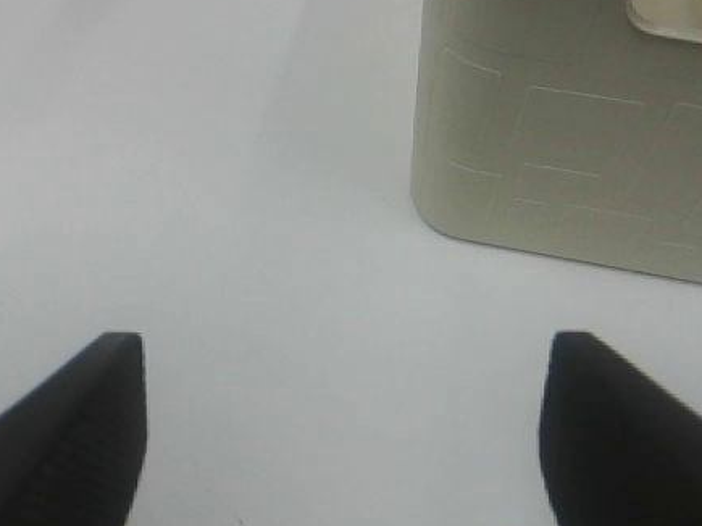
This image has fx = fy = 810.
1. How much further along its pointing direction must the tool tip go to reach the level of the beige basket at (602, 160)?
21.1cm from the fingertips.
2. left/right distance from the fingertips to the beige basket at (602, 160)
From here, 11.1cm right.
